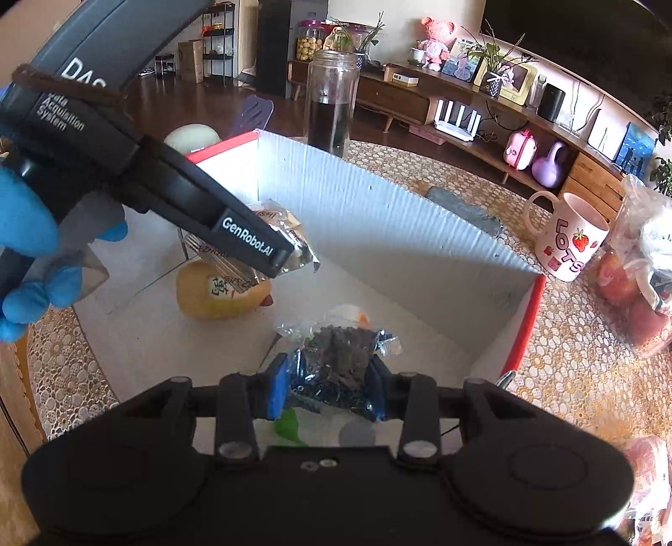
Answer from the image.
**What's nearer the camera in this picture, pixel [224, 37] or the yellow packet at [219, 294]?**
The yellow packet at [219, 294].

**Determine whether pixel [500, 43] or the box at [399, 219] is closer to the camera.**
The box at [399, 219].

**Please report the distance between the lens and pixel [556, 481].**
3.8 centimeters.

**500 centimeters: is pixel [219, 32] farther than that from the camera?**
No.

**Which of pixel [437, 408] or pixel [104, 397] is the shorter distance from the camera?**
Pixel [437, 408].

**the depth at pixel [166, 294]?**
26.2 centimeters.

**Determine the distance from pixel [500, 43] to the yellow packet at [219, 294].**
196.0 centimeters.

